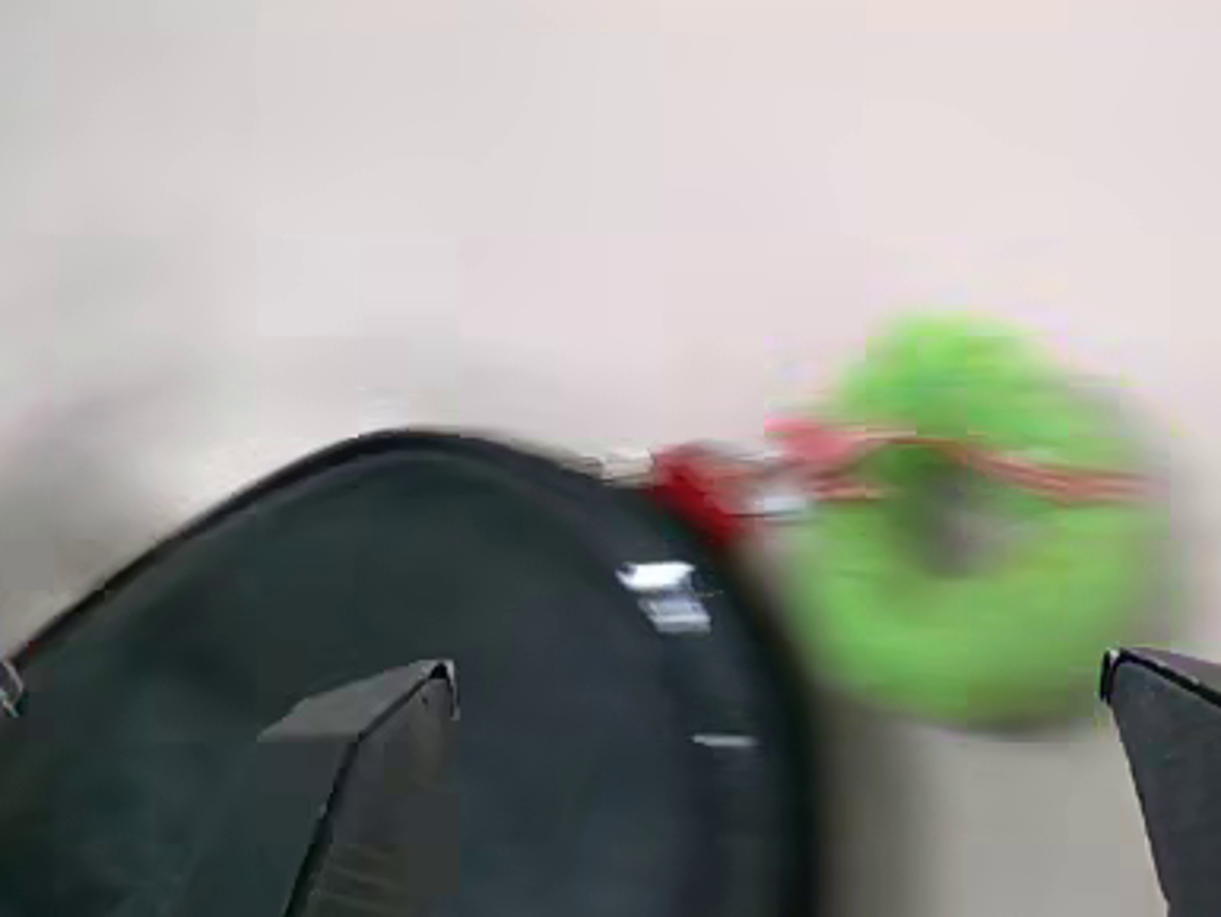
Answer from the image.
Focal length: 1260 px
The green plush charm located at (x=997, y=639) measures 1.7 inches across.
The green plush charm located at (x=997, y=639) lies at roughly 7.0 inches from the camera.
